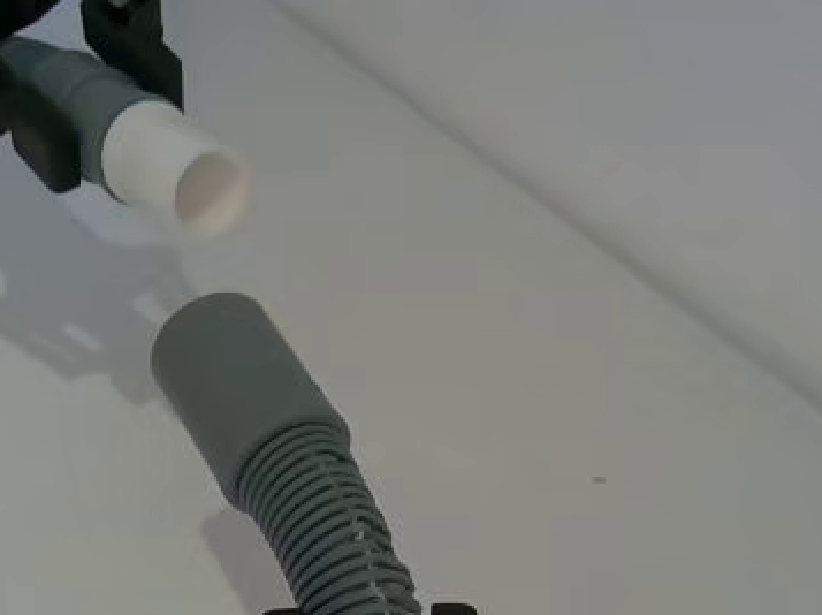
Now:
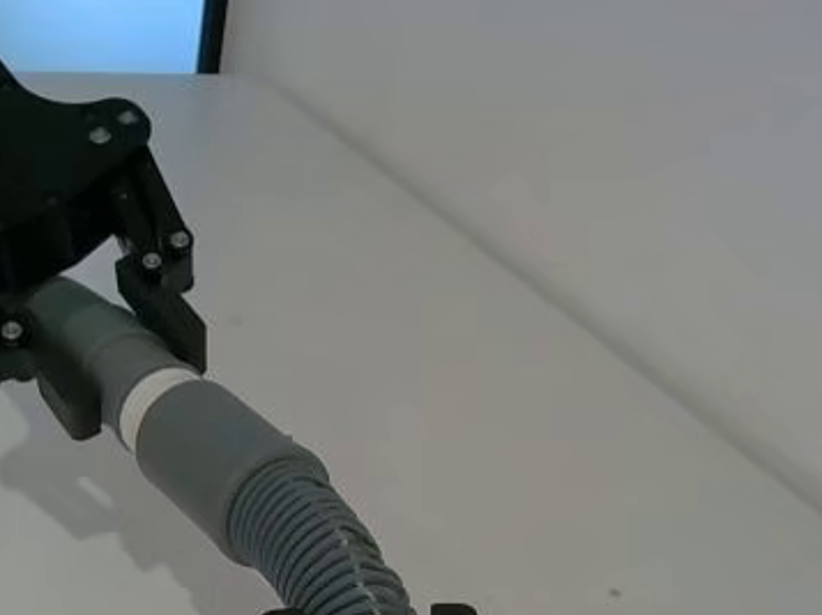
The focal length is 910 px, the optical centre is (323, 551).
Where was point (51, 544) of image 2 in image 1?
[33, 389]
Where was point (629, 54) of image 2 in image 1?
out of view
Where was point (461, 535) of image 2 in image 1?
[458, 401]
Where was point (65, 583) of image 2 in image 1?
[48, 425]
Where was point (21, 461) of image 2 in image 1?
out of view
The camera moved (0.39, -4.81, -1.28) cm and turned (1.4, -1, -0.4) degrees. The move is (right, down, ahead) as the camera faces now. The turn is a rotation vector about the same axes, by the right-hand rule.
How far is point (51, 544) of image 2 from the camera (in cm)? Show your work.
Match in image 1: (33, 389)
Lens distortion: small
Corrected for the turn = (33, 389) rotated by (-1.4, 1, 0.4) degrees = (53, 411)
Disparity in y = 411 - 544 = -133 px
Pixels from centre = 411 - 551 = -140 px
Depth = (focal length * move down - pixels from centre * move ahead) / disparity = (910 * (-4.81) - (-140) * (-1.28)) / (-133) = (-4377.1 - 179.2) / (-133) = -4556.3 / (-133) = 34.3 cm
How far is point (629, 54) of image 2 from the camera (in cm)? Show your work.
Match in image 1: out of view, so can't triangulate
Depth ≈ 47.5 cm
